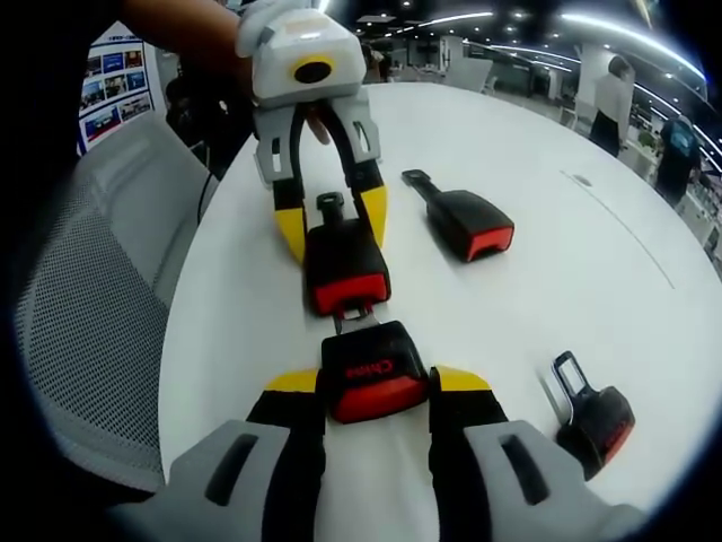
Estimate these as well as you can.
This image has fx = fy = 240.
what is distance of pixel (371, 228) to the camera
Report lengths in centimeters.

18.2

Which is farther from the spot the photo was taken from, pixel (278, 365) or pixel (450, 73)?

pixel (450, 73)

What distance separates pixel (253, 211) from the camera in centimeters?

26.3

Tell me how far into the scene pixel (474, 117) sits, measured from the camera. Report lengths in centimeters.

53.4

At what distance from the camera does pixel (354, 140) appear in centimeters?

16.0

